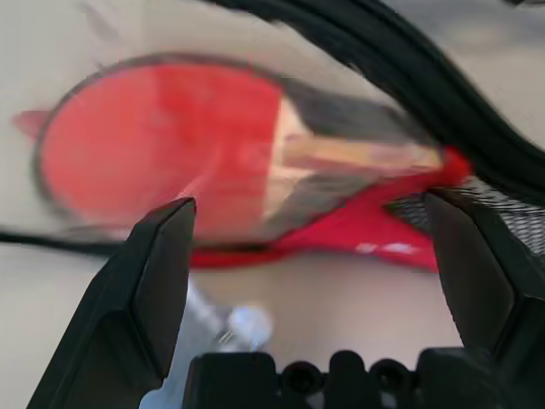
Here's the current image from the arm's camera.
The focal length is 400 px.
How much distance separates the camera from the surface at <130, 305>?
7.6 centimetres
Along the viewing direction, how far away is the surface at <224, 366>?
6.4 centimetres
How do the surface at <455, 224> and the surface at <69, 275> compare, which is closer to the camera?
The surface at <455, 224>
